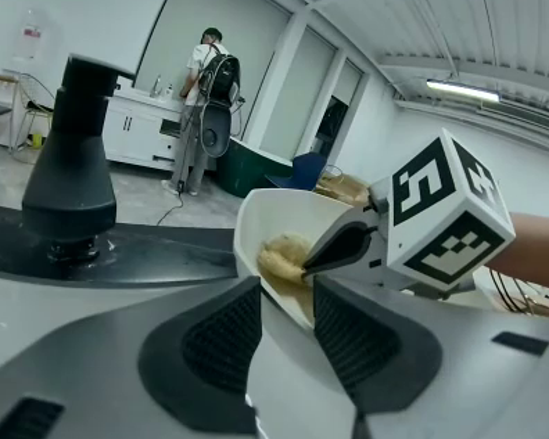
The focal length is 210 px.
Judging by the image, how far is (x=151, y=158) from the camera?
72.52 inches

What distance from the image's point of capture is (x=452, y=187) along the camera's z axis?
9.1 cm

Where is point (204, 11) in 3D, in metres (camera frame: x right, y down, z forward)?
(-0.883, -2.368, 1.635)

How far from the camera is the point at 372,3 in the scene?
1537 mm

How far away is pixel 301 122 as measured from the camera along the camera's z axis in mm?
3083

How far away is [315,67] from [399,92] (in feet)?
7.049

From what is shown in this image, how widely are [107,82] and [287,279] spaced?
255 millimetres

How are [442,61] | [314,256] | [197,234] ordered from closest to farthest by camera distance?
[314,256] → [197,234] → [442,61]

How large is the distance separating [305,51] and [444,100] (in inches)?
118.41

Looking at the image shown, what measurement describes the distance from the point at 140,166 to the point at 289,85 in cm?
229.9

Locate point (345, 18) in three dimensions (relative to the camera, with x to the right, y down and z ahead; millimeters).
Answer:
(1026, -2867, 2041)

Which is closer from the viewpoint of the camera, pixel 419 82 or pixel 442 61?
pixel 442 61

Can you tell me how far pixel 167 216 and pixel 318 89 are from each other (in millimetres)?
2906

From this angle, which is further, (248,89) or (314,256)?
(248,89)

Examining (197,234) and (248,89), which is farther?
(248,89)

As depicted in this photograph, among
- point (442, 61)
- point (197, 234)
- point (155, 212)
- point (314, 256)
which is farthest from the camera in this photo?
point (442, 61)

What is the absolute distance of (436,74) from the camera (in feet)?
7.593

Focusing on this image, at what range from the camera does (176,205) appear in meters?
1.796

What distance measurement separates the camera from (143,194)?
1.704m

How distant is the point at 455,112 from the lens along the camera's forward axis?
8.818ft

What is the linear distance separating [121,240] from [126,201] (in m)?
1.665

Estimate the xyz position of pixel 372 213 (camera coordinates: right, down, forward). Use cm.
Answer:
(9.9, -0.3, 20.0)

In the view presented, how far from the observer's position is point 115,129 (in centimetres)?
153.0
